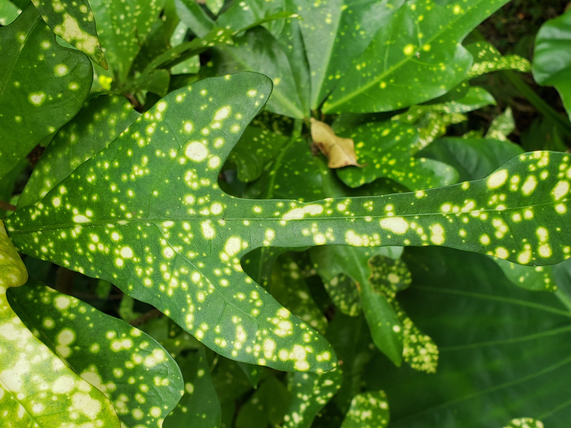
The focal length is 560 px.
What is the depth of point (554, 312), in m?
0.326
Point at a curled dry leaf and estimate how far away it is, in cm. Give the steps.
Location: (333, 145)
Opposite edges: (310, 119), (356, 166)
Apparent size = √((356 - 310)² + (166 - 119)²) = 66 px
True size ≈ 2.8 cm
Distance from the camera = focal length × true size / apparent size = 560 × 2.8 / 66 = 23.8 cm
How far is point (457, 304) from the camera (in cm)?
33.5
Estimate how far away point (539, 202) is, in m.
0.141
